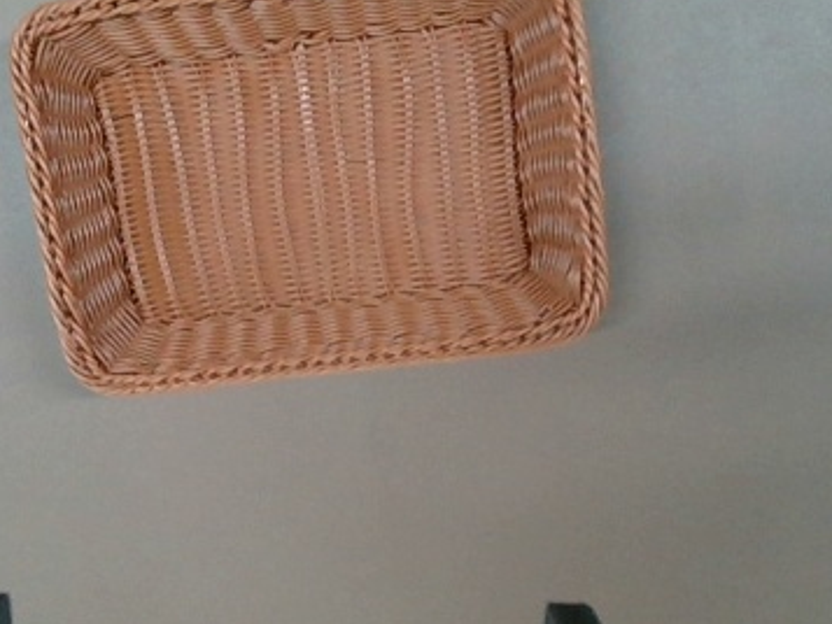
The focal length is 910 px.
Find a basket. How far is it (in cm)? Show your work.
Pixel: (50, 220)
Edge pixels: (34, 206), (594, 136)
Size in the image = √((594 − 34)² + (206 − 136)²) = 564 px
True size ≈ 34.4 cm
Depth = focal length × true size / size in the image = 910 × 34.4 / 564 = 55.5 cm
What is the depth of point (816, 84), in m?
0.60
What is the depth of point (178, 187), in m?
0.61
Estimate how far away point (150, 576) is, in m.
0.66
